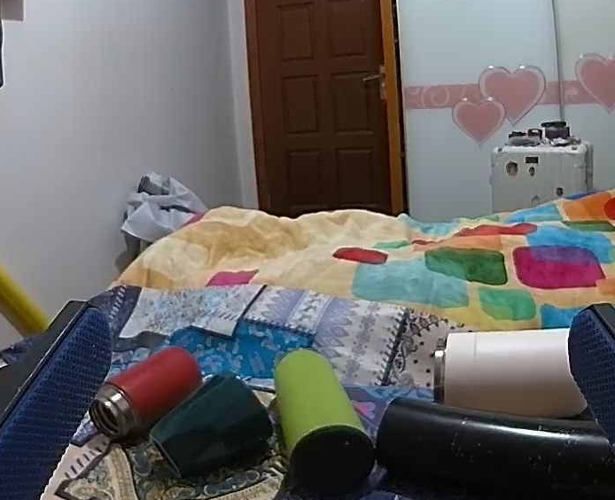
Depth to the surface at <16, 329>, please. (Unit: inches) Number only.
61.5

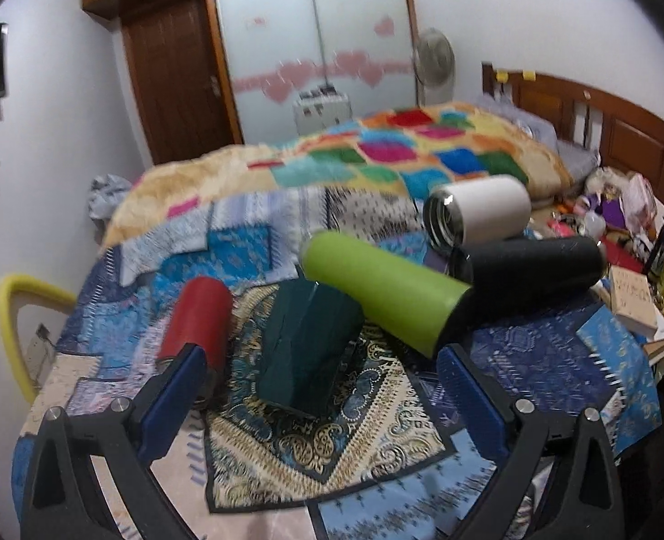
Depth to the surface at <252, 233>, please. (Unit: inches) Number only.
19.0

